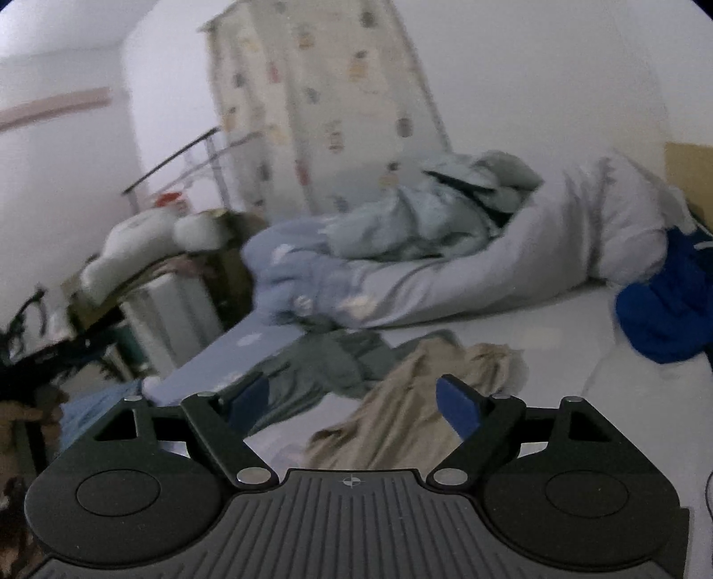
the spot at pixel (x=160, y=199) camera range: 192.7 centimetres
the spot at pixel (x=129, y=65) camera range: 166.8 centimetres
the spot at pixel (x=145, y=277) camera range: 129.5 centimetres
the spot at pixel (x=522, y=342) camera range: 69.7 centimetres
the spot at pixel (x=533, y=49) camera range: 85.6 centimetres
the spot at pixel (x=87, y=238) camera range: 165.5 centimetres
